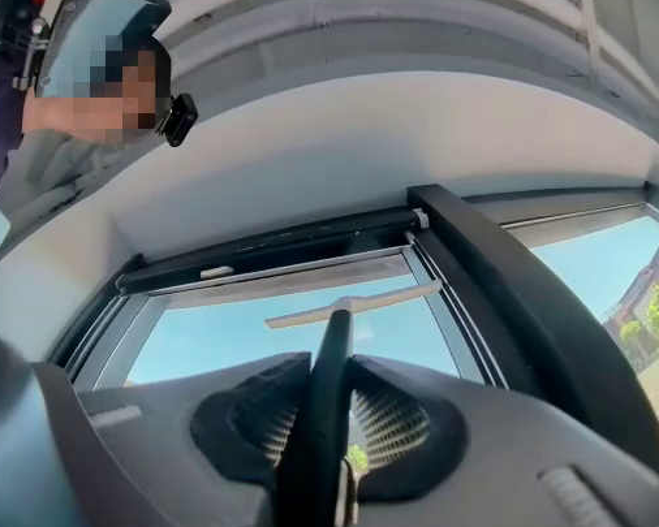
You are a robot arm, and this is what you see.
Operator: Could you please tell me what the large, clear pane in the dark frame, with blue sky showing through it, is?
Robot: A window
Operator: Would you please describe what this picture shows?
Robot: A gripper holds a squeegee with a dark handle and a pale blade up in front of a dark-framed window, with blue sky outside and a person with a blurred face at the upper left.
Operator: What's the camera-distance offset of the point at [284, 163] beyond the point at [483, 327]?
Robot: Roughly 22.1 cm.
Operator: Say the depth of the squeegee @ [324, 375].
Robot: The depth is 9.9 cm.
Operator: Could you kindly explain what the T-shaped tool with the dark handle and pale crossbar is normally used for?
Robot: It is normally used for wiping water off smooth surfaces such as glass.
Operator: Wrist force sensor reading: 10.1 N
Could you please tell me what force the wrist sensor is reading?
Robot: 10.1 N
